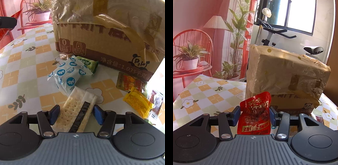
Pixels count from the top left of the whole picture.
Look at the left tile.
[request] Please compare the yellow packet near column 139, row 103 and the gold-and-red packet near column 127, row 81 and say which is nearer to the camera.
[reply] yellow packet
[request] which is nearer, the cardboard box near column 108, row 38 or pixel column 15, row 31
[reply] cardboard box near column 108, row 38
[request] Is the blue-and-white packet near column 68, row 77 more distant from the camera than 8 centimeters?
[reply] Yes.
